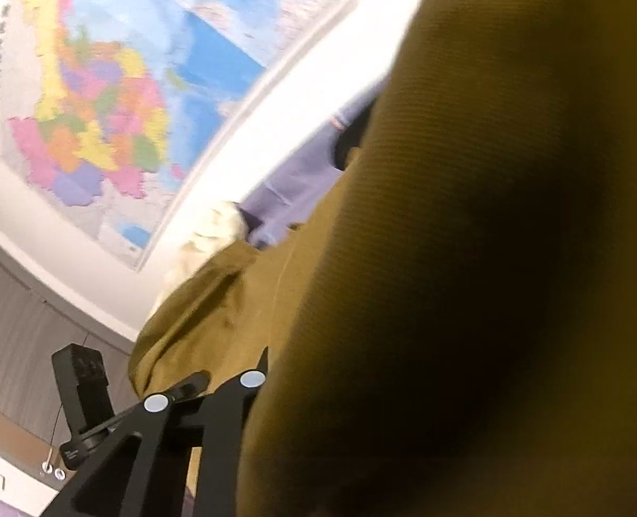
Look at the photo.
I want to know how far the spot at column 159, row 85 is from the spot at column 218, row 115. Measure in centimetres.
11.5
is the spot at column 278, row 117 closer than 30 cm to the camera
No.
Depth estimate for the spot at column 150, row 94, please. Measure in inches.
17.0
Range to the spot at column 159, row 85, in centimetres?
41.9
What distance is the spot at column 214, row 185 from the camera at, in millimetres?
587
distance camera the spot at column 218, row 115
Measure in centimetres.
45.9
